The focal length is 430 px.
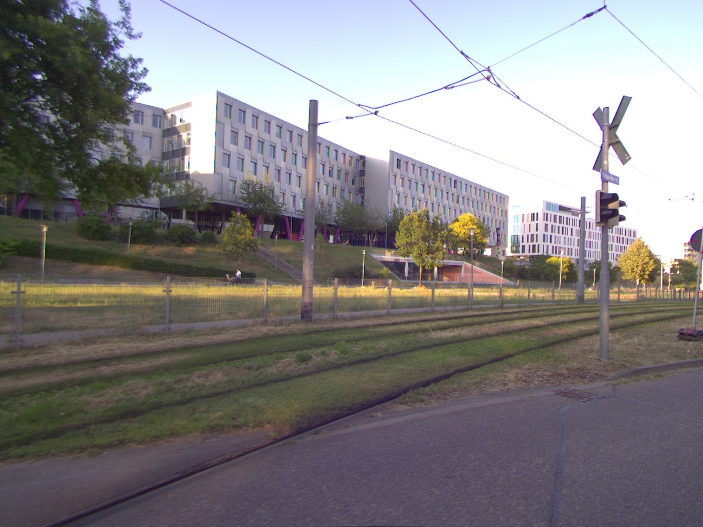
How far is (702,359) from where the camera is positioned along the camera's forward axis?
806 centimetres

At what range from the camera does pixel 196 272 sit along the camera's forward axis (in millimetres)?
47685

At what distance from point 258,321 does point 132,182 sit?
19.8 feet

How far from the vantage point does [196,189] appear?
203ft

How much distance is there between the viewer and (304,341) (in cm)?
866

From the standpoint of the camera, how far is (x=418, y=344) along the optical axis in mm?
8449

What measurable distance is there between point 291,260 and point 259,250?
455 centimetres

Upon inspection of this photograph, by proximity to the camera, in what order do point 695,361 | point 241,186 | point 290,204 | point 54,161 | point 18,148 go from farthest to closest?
point 290,204
point 241,186
point 54,161
point 18,148
point 695,361

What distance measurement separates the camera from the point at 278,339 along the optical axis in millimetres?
8885

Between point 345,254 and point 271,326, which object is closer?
point 271,326

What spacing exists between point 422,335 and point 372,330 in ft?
4.73

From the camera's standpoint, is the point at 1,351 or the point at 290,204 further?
the point at 290,204

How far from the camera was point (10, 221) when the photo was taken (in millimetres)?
48200

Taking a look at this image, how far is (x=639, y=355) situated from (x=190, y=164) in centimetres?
7150

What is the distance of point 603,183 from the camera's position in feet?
25.3

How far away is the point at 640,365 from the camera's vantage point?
6989mm

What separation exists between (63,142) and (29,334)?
19.4 ft

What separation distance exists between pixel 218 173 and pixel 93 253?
26.9 metres

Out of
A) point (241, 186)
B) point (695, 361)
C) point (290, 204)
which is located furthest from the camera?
point (290, 204)

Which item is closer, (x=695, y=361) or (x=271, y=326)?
(x=695, y=361)

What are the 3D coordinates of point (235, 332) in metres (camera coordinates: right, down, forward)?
(-2.55, 1.46, 9.73)

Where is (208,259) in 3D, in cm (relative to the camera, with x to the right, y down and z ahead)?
(-1668, -41, 5212)

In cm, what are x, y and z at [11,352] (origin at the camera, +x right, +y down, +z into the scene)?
(-544, 138, 731)
